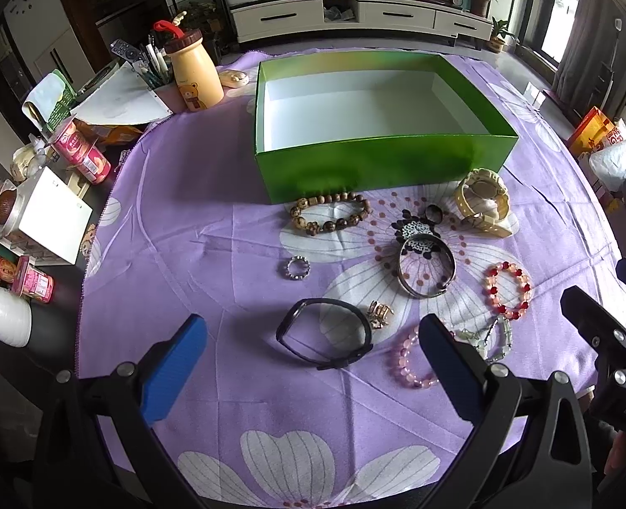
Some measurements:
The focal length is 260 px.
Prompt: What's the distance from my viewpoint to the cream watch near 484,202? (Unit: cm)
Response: 24.4 centimeters

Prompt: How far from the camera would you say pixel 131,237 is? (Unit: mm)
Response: 259 millimeters

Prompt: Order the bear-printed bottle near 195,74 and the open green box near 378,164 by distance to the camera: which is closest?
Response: The open green box

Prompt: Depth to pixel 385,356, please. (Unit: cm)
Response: 19.3 centimeters

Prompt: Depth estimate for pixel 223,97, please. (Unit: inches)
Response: 14.5 inches

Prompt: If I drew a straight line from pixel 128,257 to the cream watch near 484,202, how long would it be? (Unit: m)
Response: 0.420 meters

